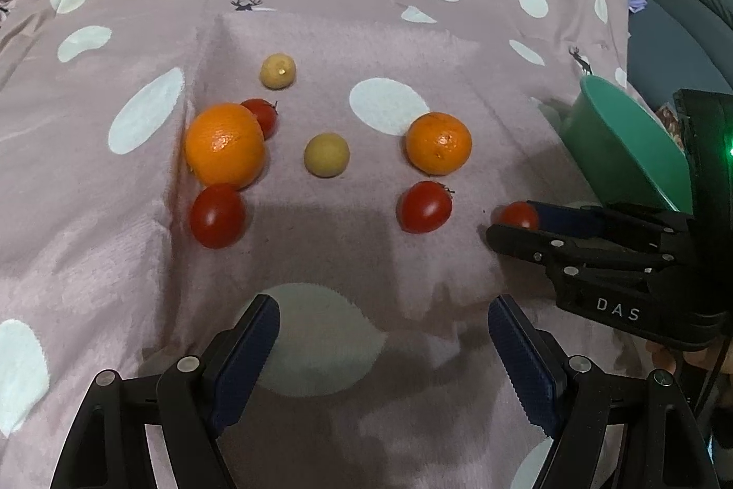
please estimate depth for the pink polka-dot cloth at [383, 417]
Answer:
Estimated at 10.1 centimeters.
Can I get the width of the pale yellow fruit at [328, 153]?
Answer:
roughly 2.6 centimeters
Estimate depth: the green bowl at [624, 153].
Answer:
About 18.1 centimeters from the camera.
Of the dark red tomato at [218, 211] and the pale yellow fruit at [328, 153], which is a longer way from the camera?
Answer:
The pale yellow fruit is the more distant one.
